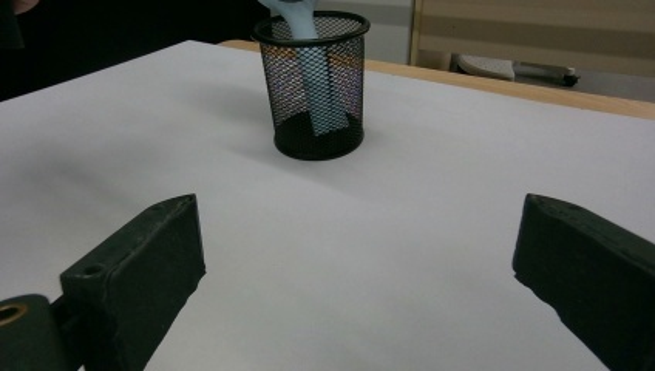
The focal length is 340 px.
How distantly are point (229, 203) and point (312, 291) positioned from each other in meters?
0.100

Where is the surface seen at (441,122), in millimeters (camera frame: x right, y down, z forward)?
(112, -61, 325)

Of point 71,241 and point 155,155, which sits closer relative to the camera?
point 71,241

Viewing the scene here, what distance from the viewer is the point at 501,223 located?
218mm

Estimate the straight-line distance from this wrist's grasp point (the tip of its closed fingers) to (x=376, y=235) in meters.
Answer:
0.109

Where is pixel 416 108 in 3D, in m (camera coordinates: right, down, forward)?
(0.095, -0.081, 0.351)

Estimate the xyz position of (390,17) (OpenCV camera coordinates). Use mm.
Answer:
(267, -701, 1388)

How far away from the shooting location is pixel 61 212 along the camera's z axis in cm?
24.8

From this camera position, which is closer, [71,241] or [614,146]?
[71,241]

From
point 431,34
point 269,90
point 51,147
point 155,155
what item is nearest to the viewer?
point 269,90

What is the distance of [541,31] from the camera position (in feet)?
3.807

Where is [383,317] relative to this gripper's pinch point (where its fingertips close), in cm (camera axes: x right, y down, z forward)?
(2.1, 5.9, 5.9)

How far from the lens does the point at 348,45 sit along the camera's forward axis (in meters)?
0.235

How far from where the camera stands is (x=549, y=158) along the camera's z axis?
0.270 meters

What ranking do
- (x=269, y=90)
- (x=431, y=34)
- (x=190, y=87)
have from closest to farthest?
(x=269, y=90) < (x=190, y=87) < (x=431, y=34)

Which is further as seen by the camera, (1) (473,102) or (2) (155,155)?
(1) (473,102)

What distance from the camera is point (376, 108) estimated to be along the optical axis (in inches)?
14.01

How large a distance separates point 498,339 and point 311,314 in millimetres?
92

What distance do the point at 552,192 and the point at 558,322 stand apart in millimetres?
108

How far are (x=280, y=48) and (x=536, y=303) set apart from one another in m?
0.219

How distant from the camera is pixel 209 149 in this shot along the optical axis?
310 mm

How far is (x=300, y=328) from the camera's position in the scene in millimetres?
169

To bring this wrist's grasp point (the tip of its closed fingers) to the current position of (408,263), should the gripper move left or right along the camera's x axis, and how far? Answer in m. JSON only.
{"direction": "right", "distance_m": 0.040}

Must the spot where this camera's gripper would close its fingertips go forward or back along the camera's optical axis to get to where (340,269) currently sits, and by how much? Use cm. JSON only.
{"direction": "forward", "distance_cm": 8.4}

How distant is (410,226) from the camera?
220 millimetres

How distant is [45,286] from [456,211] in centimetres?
26.0

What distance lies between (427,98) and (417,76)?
0.368 feet
